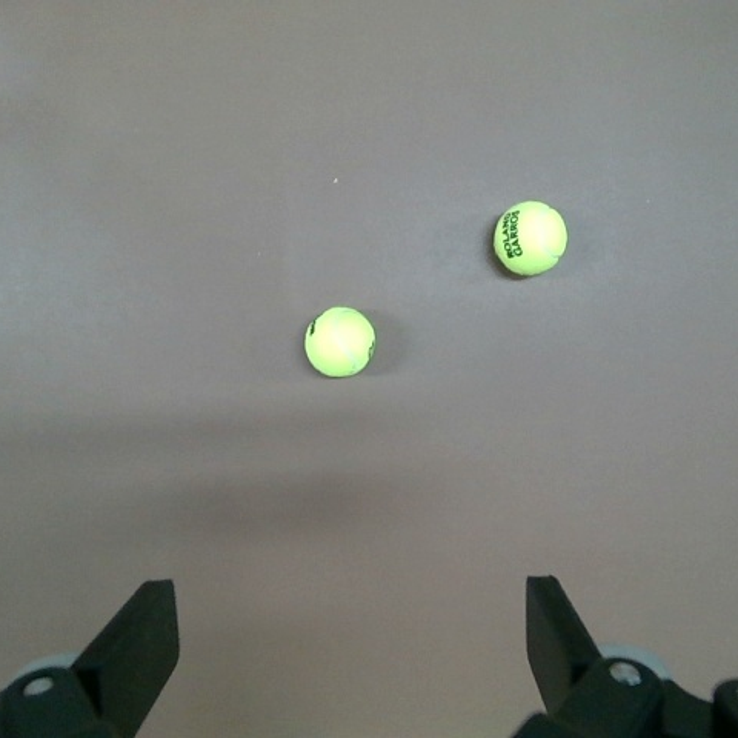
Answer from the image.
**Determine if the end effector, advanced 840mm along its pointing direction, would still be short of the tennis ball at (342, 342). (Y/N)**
N

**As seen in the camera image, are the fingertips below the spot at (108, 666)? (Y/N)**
N

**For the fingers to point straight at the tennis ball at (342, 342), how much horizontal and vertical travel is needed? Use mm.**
left 31 and up 41

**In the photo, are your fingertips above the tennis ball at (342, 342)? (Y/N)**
N

